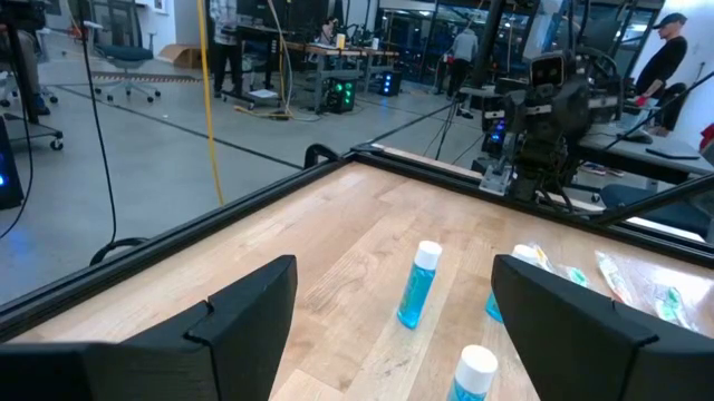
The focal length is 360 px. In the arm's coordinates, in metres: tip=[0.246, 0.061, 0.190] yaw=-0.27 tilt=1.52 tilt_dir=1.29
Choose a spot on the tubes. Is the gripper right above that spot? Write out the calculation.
Tubes: pixel (418, 283)
Going straight down, the gripper lands: below the image
Error right in the image ≈ 0.070 m
Error up in the image ≈ 0.205 m
Image right, in the arm's axes = (cos(yaw), sin(yaw)) = (cos(-0.27), sin(-0.27)) = (0.964, -0.267)
Image up, in the arm's axes = (-sin(yaw), cos(yaw)) = (0.267, 0.964)
Move = error right · image right + error up · image up = 0.070 · (0.964, -0.267) + 0.205 · (0.267, 0.964) = (0.122, 0.179) m
Target = tip + move = (0.246, 0.061) + (0.122, 0.179) = (0.368, 0.240) m
Distance to move = √(0.122² + 0.179²) = 0.217 m
Lined up (within 0.02 m)? 0.217 ≥ 0.02, so no
